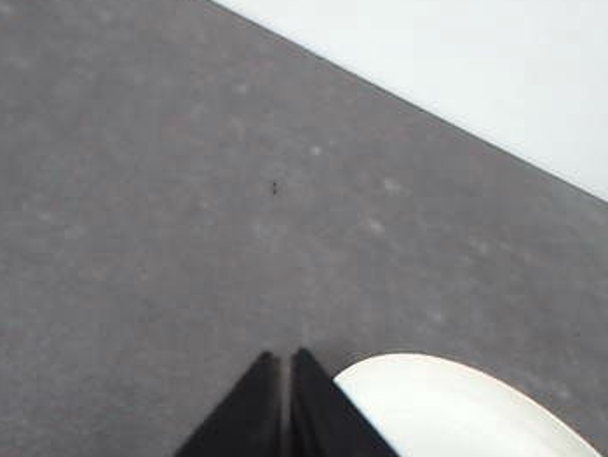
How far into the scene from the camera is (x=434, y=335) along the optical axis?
47.1cm

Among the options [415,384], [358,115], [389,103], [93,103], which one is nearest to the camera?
[415,384]

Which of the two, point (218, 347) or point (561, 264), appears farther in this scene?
point (561, 264)

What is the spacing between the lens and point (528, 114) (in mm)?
760

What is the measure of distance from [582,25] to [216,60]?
335mm

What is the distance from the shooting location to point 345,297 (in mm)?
456

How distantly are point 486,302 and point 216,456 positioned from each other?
0.46 meters

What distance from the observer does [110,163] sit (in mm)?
441

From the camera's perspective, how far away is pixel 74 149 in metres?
0.43

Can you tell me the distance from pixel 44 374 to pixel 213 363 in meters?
0.08

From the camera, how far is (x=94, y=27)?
56.0cm

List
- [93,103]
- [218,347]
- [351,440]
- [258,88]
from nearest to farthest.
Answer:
[351,440] < [218,347] < [93,103] < [258,88]

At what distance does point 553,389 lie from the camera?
0.49 meters

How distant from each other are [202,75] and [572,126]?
1.246ft

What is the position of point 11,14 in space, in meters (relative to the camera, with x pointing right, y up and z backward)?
(-0.194, 0.141, -0.514)

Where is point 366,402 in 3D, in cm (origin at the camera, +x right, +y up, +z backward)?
(2.9, -8.0, -37.4)

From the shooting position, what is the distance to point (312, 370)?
117mm

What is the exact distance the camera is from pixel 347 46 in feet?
2.39

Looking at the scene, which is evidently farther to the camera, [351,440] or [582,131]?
[582,131]

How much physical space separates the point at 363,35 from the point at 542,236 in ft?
0.79

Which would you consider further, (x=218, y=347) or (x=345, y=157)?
(x=345, y=157)

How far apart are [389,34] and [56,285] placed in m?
0.46

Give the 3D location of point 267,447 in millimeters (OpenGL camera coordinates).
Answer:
(-5, -27, -99)
